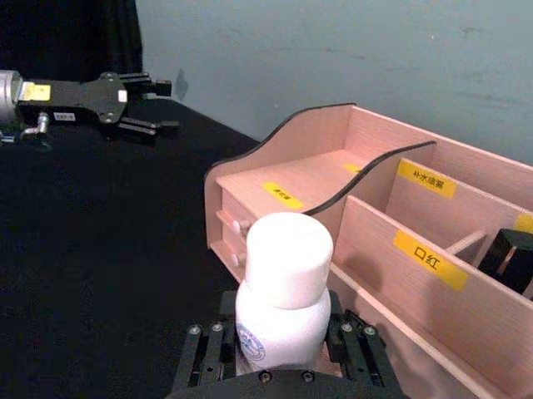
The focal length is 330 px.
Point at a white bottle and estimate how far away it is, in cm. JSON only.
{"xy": [281, 303], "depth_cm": 12.4}
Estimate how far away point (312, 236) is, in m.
0.124
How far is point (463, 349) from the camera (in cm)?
20.1
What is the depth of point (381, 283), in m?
0.246
